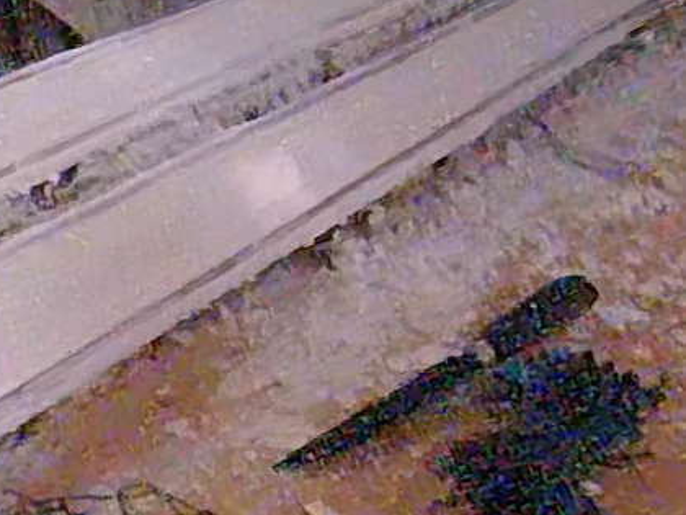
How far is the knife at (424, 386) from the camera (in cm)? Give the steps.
Opposite edges: (294, 469), (591, 282)
True size across the line of sight ~ 21.4 cm
Size in pixels = sqrt((591 - 294)**2 + (469 - 282)**2) = 351 px
Focal length ~ 910 px
Depth = focal length * true size / size in pixels = 910 * 21.4 / 351 = 55.5 cm
